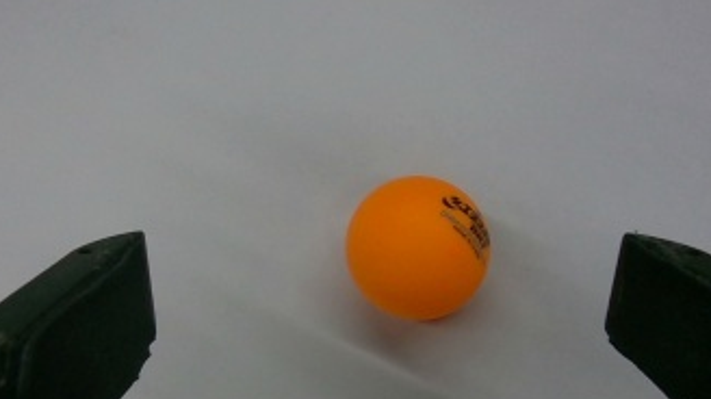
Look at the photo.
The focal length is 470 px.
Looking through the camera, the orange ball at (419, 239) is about 4.6 inches away.
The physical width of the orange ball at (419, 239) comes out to 1.5 inches.
